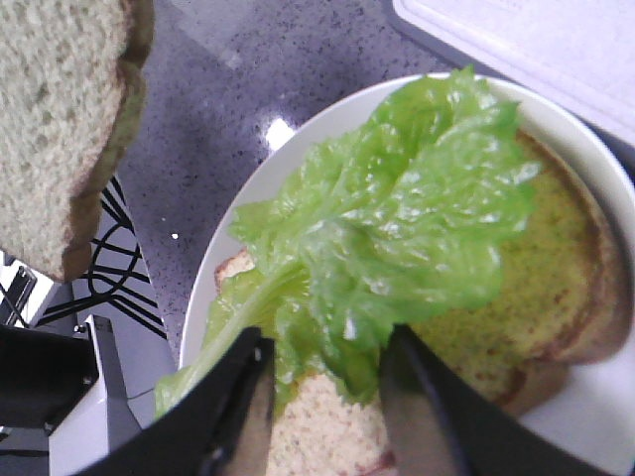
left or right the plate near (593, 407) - right
